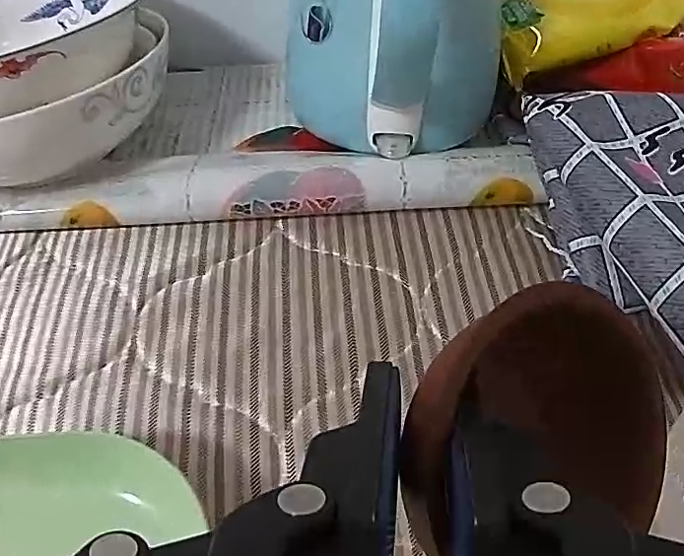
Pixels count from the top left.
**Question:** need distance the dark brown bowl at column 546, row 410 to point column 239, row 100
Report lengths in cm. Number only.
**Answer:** 37

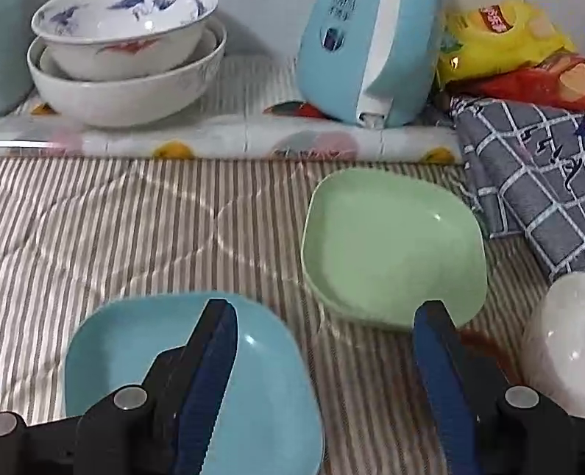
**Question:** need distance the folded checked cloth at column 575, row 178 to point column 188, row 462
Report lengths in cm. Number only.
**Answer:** 45

